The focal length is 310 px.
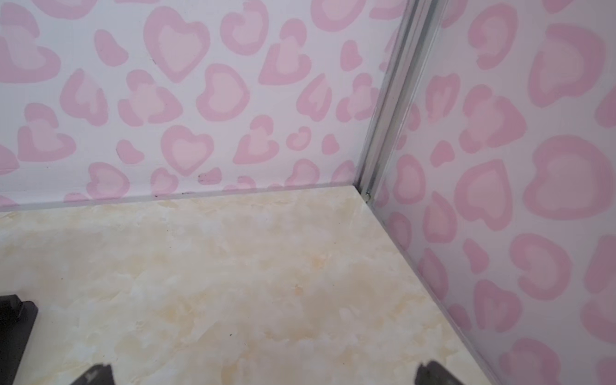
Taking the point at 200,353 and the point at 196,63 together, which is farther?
the point at 196,63

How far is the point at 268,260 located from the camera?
37.3cm

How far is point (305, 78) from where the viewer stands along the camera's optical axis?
43.5 centimetres

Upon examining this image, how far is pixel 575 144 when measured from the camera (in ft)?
1.007

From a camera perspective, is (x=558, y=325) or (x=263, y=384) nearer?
(x=263, y=384)

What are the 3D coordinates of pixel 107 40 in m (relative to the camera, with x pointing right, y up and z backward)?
(-0.226, 0.160, -0.325)

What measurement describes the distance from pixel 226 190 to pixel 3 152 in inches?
11.57

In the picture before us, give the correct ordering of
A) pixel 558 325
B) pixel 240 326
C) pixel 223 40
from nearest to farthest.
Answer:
1. pixel 240 326
2. pixel 558 325
3. pixel 223 40

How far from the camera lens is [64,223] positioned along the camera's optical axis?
35.1 centimetres

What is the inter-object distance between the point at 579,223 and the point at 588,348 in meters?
0.102

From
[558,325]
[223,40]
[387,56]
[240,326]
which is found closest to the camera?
[240,326]

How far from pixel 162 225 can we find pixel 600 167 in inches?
17.29

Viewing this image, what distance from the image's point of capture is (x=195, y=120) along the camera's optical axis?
1.344 feet

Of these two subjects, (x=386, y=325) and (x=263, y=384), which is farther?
(x=386, y=325)

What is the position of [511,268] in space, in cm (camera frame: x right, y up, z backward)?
(21.0, -7.6, -36.2)

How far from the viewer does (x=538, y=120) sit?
1.089 feet

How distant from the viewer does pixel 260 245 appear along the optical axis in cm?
38.8

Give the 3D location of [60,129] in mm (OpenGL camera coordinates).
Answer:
(-313, 74, -353)

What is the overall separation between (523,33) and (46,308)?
1.741 feet

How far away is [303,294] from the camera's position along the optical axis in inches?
13.62

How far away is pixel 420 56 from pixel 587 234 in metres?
0.261

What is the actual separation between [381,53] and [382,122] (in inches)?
3.50

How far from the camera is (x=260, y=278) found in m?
0.351
